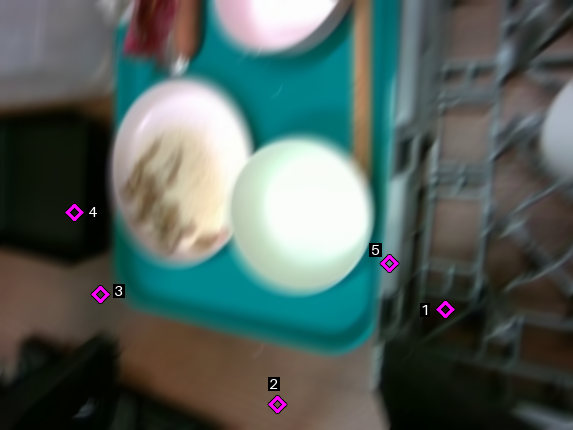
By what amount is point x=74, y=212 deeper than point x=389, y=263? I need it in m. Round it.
About 0.26 m.

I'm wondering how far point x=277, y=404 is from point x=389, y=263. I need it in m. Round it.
About 0.22 m.

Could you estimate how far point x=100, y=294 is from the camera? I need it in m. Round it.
About 0.46 m.

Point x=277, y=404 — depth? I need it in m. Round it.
About 0.37 m.

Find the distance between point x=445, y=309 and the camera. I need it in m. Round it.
About 0.30 m.

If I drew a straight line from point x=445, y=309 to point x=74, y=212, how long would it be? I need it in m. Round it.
About 0.44 m.

